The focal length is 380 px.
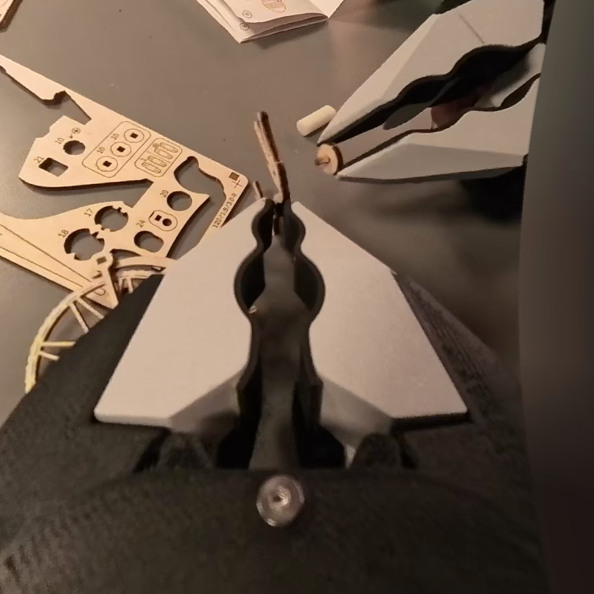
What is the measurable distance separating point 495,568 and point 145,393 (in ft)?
0.182

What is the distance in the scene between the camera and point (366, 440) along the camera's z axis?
2.62 inches

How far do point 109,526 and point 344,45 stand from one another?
311mm

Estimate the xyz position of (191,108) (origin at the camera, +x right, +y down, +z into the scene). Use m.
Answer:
(-0.061, -0.109, 0.201)

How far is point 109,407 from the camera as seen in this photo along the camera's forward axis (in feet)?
0.222

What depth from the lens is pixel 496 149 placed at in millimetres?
129

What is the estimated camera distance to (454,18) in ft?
0.420

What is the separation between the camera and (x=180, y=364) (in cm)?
7.5

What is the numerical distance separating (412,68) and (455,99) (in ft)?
0.156

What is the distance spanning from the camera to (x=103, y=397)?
0.069 m

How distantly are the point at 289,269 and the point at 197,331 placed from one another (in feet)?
0.341

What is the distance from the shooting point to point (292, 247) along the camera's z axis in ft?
0.431

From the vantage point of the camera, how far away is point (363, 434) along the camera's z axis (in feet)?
0.240

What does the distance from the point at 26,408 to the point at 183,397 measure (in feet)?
0.098

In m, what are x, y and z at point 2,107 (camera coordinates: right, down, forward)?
(-0.145, -0.093, 0.169)

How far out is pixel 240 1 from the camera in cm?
22.9

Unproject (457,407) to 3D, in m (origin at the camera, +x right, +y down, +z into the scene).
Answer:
(0.027, 0.018, 0.070)
